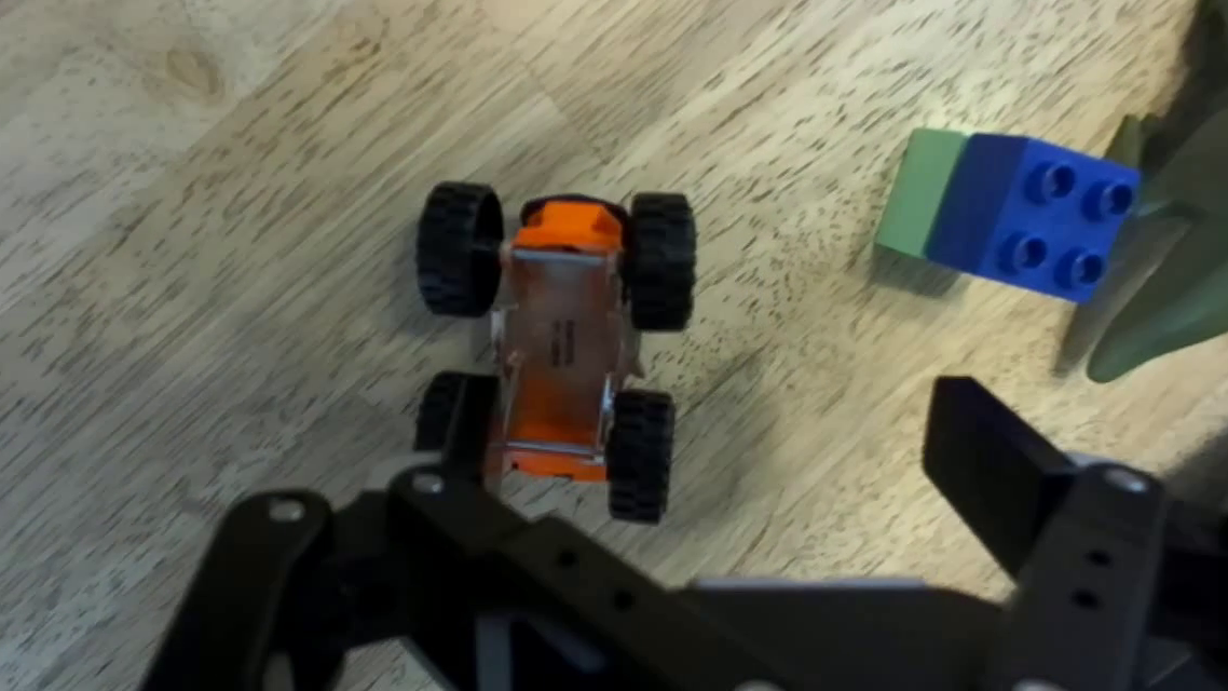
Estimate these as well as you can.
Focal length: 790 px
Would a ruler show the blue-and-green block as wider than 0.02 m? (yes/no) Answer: Yes
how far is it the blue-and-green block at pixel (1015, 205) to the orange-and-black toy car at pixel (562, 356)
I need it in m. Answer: 0.104
